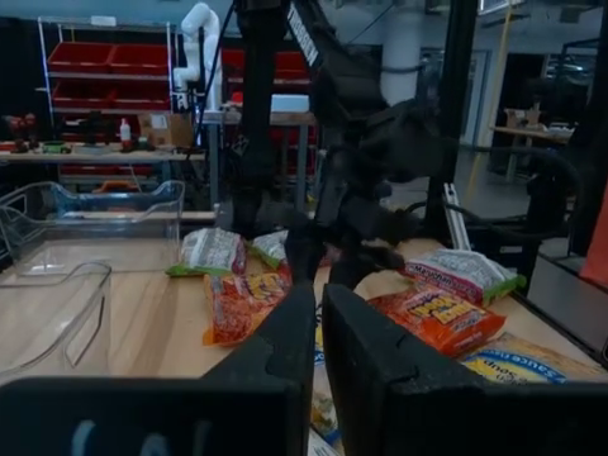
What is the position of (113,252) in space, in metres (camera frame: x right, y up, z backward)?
(-0.323, -0.042, -0.678)

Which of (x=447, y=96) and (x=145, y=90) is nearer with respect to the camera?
(x=447, y=96)

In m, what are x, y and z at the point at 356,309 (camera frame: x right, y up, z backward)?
(0.011, -0.017, -0.087)

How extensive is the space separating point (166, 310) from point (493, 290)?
16.74 inches

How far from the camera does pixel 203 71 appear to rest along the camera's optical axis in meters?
2.632

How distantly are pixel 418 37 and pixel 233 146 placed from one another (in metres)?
4.311

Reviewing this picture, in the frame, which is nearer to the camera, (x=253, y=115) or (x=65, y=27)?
(x=253, y=115)

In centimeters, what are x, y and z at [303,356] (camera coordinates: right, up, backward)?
(0.0, -2.1, -6.7)

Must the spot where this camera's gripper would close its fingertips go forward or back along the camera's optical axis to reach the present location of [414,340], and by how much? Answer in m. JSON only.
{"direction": "back", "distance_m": 0.036}

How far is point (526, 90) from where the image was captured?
14.112 feet

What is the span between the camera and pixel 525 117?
14.278 ft

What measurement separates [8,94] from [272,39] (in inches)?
166.20

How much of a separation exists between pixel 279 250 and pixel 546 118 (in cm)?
456.2

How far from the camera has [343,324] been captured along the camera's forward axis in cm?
8.2

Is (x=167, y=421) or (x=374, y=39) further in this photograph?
(x=374, y=39)

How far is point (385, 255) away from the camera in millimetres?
484

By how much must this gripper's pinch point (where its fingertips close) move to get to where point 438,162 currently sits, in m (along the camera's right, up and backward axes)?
(0.131, 0.086, -0.311)

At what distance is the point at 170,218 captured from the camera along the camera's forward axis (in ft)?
2.450

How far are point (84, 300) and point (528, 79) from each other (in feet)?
15.845

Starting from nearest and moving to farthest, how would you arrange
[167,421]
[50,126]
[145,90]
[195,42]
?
[167,421] → [195,42] → [50,126] → [145,90]

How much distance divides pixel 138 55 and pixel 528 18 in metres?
3.776

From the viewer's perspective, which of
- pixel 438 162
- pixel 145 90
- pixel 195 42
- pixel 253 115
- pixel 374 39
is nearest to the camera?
pixel 438 162

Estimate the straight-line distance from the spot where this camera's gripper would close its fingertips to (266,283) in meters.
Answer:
0.437

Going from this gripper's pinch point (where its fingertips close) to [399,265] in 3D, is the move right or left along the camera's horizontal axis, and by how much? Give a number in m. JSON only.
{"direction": "right", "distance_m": 0.108}

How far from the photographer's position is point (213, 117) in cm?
262.4

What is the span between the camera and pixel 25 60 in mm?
3718

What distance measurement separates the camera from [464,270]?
22.41 inches
